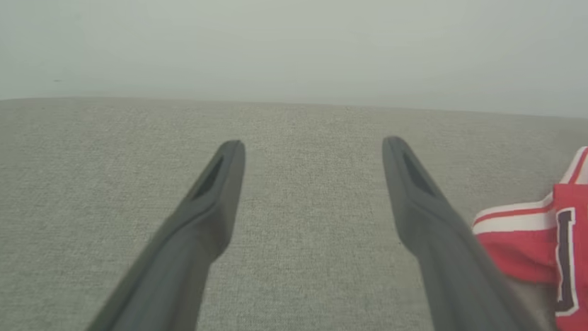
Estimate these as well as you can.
**Question:** Find which of the surface at [412, 324] and the surface at [110, 245] lies farther from the camera. Answer in JSON.
**Answer:** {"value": "surface at [110, 245]"}

**Question:** Depth comparison between the surface at [270, 10] and the surface at [318, 205]: which is farther? Answer in JSON.
**Answer:** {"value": "surface at [270, 10]"}

**Question:** How much extra depth does the surface at [362, 223] have over the surface at [182, 257], in inches? Answer in JSON.
**Answer:** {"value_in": 7.2}

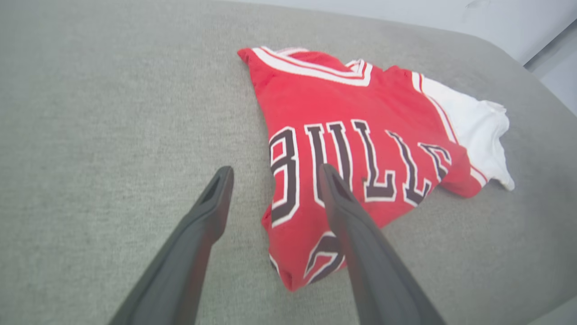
**Question:** Find which of the surface at [178, 91] and the surface at [487, 85] lies farther from the camera. Answer in JSON.
**Answer:** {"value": "surface at [487, 85]"}

